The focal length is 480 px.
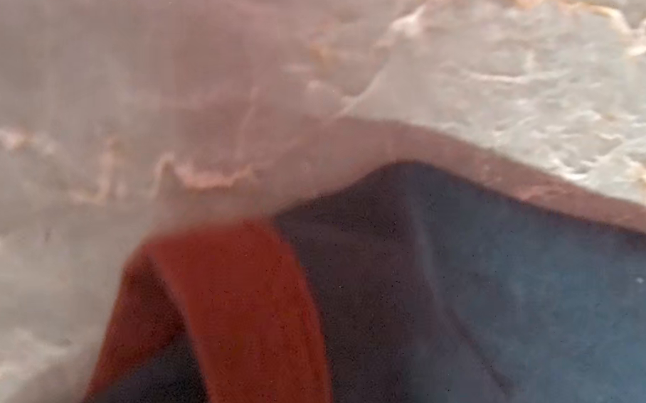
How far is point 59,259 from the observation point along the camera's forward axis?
0.267 feet

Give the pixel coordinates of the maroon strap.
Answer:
[254,366]

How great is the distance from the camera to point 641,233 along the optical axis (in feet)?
0.333

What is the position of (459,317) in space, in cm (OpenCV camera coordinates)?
(2.7, 2.2, 9.3)

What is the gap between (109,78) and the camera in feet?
0.262

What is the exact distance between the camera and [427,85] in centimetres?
9.0

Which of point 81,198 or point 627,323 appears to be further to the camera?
point 627,323

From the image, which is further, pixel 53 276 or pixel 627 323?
pixel 627 323

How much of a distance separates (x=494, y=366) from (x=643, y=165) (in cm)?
5.0

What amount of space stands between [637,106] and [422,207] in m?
0.049

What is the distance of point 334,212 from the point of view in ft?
0.284

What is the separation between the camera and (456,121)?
0.302 ft

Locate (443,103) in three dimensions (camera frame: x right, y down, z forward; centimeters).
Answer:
(2.2, -1.6, 9.1)

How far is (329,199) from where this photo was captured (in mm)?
88

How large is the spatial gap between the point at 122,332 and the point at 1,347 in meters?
0.021

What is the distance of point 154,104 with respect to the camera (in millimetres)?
82

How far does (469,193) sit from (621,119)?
3.5cm
